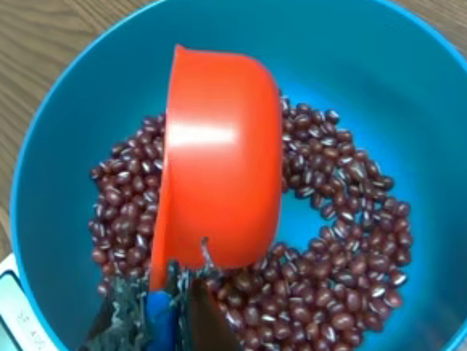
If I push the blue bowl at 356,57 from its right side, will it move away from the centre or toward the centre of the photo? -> Toward the centre.
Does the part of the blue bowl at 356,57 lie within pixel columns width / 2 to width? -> Yes.
